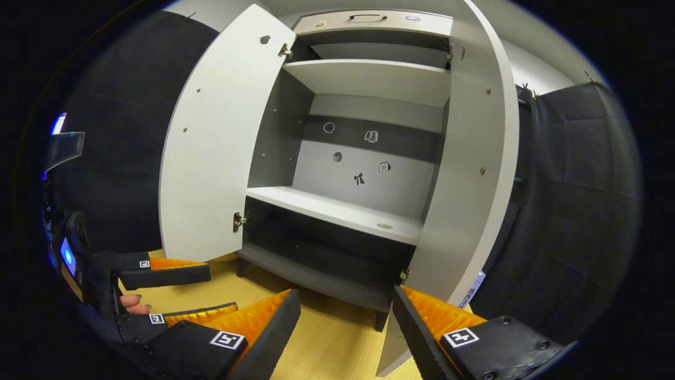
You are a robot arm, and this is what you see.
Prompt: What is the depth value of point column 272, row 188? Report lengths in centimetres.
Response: About 62.1 cm.

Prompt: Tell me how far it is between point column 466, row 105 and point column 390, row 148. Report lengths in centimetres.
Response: About 40.2 cm.

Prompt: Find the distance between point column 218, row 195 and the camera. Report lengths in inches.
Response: About 16.9 in.

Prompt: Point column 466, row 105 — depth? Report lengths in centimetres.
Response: About 22.8 cm.

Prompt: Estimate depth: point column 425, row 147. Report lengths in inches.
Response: About 23.4 in.

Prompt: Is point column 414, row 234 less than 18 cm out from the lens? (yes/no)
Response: No.

